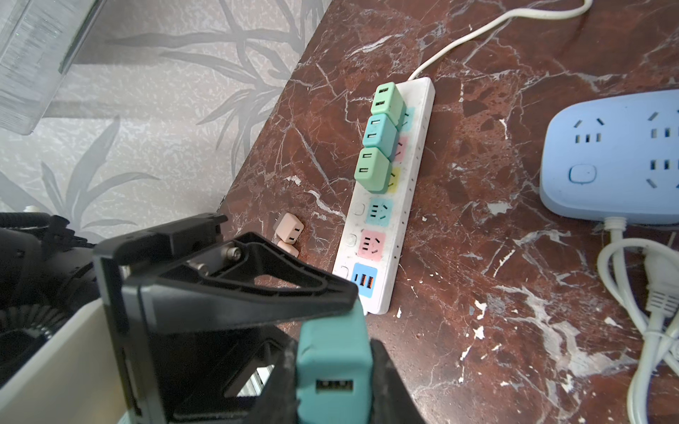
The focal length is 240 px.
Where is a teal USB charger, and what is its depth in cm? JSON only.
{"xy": [333, 349], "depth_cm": 7.8}
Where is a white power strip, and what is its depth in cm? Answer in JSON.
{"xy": [371, 243], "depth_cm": 30.6}
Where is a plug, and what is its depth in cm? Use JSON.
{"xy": [373, 165], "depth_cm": 28.2}
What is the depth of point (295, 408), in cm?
7.5
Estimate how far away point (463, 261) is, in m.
0.27
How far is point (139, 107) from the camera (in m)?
0.53
